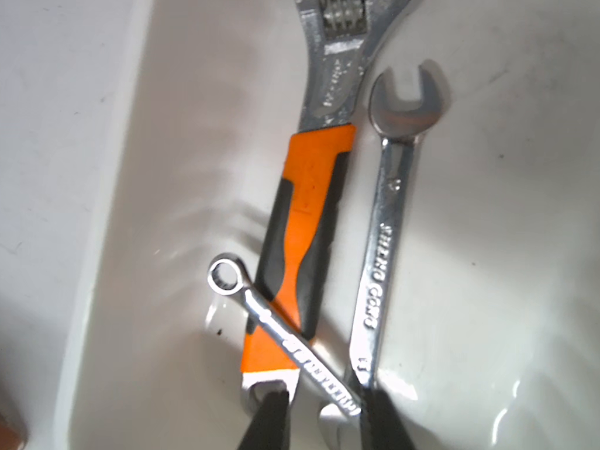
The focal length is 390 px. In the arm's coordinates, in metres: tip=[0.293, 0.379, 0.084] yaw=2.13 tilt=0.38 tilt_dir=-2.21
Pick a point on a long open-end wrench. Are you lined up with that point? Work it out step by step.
Long open-end wrench: pixel (390, 203)
Spot straight below the gripper: (344, 302)
Gap right in the image ≈ 0.017 m
Gap up in the image ≈ 0.039 m
Image right, in the arm's axes = (cos(yaw), sin(yaw)) = (cos(2.13), sin(2.13)) = (-0.531, 0.848)
Image up, in the arm's axes = (-sin(yaw), cos(yaw)) = (-0.848, -0.531)
Move = gap right × image right + gap up × image up = 0.017 × (-0.531, 0.848) + 0.039 × (-0.848, -0.531) = (-0.042, -0.006) m
Target = tip + move = (0.293, 0.379) + (-0.042, -0.006) = (0.251, 0.373) m
Distance to move = √((-0.042)² + (-0.006)²) = 0.042 m
Lined up (within 0.02 m)? 0.042 ≥ 0.02, so no
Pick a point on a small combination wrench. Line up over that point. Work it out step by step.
Small combination wrench: pixel (280, 329)
Spot straight below the gripper: (344, 302)
Gap right in the image ≈ -0.023 m
Gap up in the image ≈ -0.006 m
Image right, in the arm's axes = (cos(yaw), sin(yaw)) = (cos(2.13), sin(2.13)) = (-0.531, 0.848)
Image up, in the arm's axes = (-sin(yaw), cos(yaw)) = (-0.848, -0.531)
Move = gap right × image right + gap up × image up = -0.023 × (-0.531, 0.848) + (-0.006) × (-0.848, -0.531) = (0.017, -0.016) m
Target = tip + move = (0.293, 0.379) + (0.017, -0.016) = (0.310, 0.363) m
Distance to move = √(0.017² + (-0.016)²) = 0.023 m
Lined up before the move (within 0.02 m)? 0.023 ≥ 0.02, so no
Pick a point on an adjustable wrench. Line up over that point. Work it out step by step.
Adjustable wrench: pixel (315, 203)
Spot straight below the gripper: (344, 302)
Gap right in the image ≈ -0.010 m
Gap up in the image ≈ 0.039 m
Image right, in the arm's axes = (cos(yaw), sin(yaw)) = (cos(2.13), sin(2.13)) = (-0.531, 0.848)
Image up, in the arm's axes = (-sin(yaw), cos(yaw)) = (-0.848, -0.531)
Move = gap right × image right + gap up × image up = -0.010 × (-0.531, 0.848) + 0.039 × (-0.848, -0.531) = (-0.028, -0.029) m
Target = tip + move = (0.293, 0.379) + (-0.028, -0.029) = (0.265, 0.350) m
Distance to move = √((-0.028)² + (-0.029)²) = 0.040 m
Lined up before the move (within 0.02 m)? 0.040 ≥ 0.02, so no
